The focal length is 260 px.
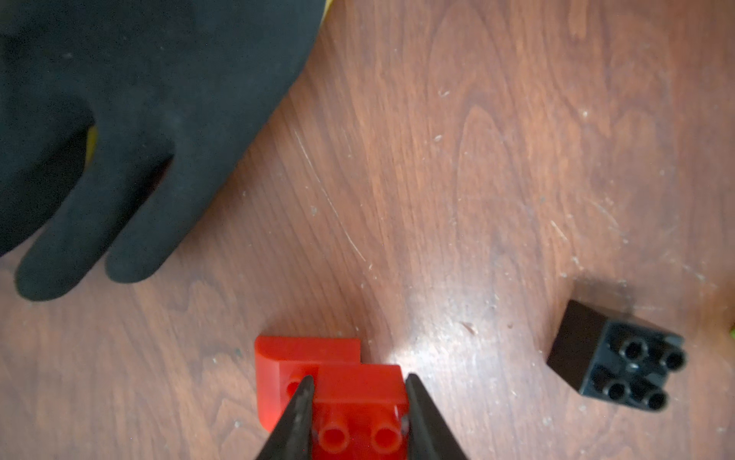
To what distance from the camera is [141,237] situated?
0.090 metres

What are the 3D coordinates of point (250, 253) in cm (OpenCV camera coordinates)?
(-4.9, 0.7, 11.4)

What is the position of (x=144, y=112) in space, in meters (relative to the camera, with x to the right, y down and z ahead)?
(-0.070, -0.038, 0.083)

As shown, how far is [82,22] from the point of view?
0.087 meters

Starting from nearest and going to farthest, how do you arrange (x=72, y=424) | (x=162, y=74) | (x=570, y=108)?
(x=162, y=74)
(x=570, y=108)
(x=72, y=424)

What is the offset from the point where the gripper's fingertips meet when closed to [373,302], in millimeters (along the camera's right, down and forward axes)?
(5, -22, 23)

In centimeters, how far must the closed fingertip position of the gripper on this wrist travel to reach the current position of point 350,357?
1.4

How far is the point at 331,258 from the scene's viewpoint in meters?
0.115

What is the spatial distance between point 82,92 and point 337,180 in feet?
0.285

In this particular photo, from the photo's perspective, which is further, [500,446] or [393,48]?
[500,446]

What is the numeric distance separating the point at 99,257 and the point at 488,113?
0.164 metres

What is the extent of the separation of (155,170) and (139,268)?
0.034 m

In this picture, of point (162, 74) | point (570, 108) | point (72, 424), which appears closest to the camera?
point (162, 74)

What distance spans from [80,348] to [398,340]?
149 millimetres

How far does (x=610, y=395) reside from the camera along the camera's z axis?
10.2 cm

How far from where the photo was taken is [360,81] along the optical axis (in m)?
0.104

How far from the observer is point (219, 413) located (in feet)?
0.413

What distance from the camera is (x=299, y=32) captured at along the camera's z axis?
85mm

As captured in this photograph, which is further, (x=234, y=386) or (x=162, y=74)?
(x=234, y=386)

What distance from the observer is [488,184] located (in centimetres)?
11.1

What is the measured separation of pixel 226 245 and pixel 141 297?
1.81 inches

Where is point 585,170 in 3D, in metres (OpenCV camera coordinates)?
(0.095, -0.027, 0.110)

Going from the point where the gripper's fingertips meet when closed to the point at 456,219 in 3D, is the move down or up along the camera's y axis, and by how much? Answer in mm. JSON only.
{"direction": "up", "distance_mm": 58}

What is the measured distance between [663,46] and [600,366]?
121 millimetres

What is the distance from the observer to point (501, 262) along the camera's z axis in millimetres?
116

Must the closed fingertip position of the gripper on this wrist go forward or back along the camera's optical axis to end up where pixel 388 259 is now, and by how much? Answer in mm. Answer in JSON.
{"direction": "forward", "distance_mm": 20}
